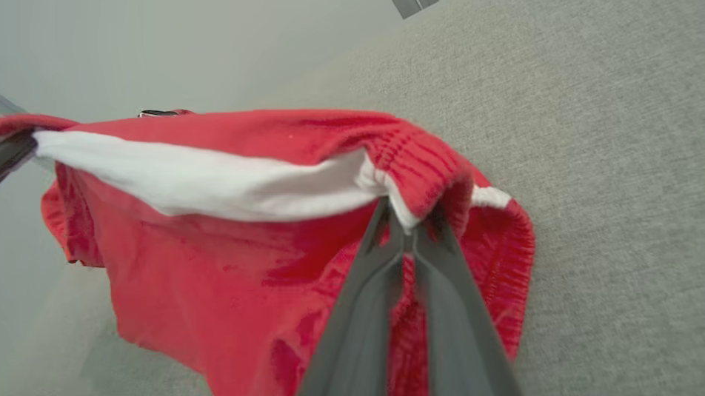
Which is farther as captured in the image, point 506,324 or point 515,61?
point 515,61

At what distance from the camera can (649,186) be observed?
0.129 m

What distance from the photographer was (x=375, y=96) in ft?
0.927

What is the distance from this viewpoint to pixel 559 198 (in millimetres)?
149

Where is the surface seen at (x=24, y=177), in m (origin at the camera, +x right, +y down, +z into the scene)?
(-0.763, -0.050, 0.915)

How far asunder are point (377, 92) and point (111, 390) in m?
0.289

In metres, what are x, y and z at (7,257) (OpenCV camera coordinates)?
(-0.740, 0.128, 0.853)

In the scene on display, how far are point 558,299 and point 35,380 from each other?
0.461 metres

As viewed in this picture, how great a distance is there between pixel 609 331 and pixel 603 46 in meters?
0.149

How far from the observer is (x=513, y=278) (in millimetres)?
139

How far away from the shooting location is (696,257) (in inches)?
4.34

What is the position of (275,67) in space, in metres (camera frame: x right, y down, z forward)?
(-0.162, -0.277, 0.778)

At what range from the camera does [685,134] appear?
130 mm

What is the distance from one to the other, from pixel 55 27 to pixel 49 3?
54mm

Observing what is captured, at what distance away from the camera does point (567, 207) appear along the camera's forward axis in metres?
0.145

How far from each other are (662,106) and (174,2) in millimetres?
800

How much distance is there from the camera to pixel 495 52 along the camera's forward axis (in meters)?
0.226

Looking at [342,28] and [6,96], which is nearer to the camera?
[342,28]

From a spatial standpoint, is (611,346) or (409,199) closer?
(409,199)

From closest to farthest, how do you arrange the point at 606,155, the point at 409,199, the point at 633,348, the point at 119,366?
the point at 409,199, the point at 633,348, the point at 606,155, the point at 119,366

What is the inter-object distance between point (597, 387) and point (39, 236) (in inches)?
44.30

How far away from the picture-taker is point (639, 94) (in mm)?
150

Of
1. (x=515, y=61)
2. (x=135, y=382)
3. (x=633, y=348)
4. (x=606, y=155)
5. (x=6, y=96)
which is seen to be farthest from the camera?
(x=6, y=96)
